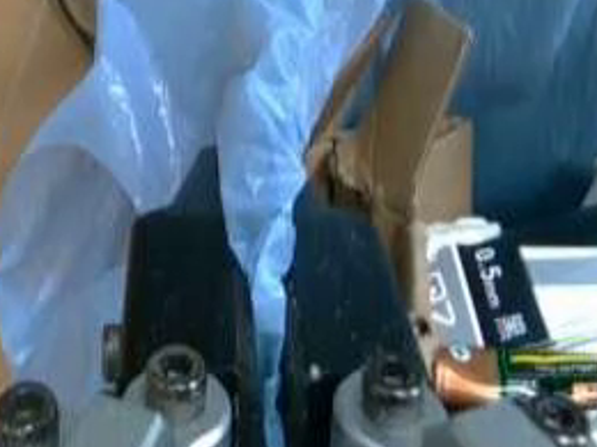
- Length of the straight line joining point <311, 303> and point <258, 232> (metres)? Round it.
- The distance is about 0.01 m.
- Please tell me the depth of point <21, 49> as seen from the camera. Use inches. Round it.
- It's about 38 in away.
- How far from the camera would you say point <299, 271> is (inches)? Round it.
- It's about 4 in away.
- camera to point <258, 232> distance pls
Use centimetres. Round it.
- Roughly 11 cm.
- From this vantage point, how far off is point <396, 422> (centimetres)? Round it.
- Point <396, 422> sits about 9 cm away.
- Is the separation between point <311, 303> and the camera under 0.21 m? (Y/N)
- Y
